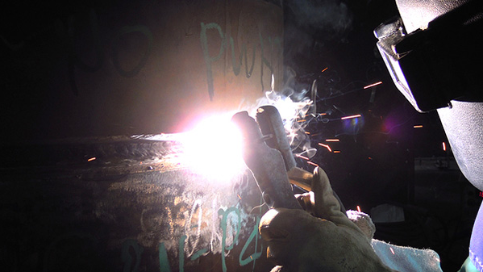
depth of the welding torch
A rough figure will do. -> 55 centimeters.
